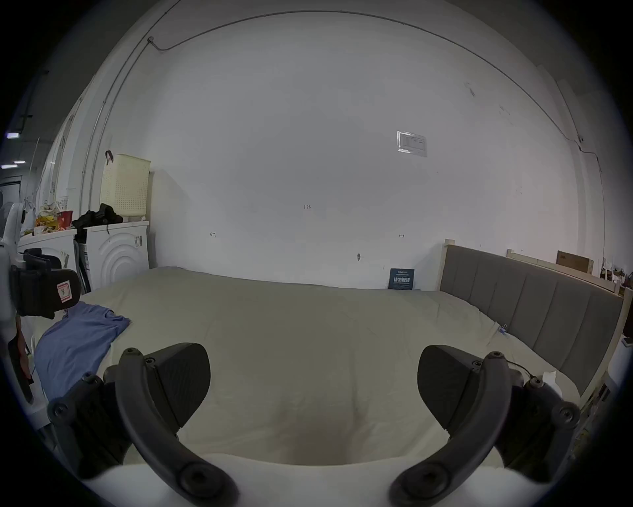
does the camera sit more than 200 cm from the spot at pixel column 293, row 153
nope

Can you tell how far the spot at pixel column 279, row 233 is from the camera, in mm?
About 1138 mm from the camera.

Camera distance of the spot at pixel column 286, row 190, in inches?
Estimated at 43 in.

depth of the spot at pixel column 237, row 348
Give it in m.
The depth is 0.46 m.

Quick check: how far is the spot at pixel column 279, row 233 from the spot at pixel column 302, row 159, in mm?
485 mm or so.

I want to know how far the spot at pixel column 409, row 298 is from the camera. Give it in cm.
Roughly 92 cm from the viewpoint.

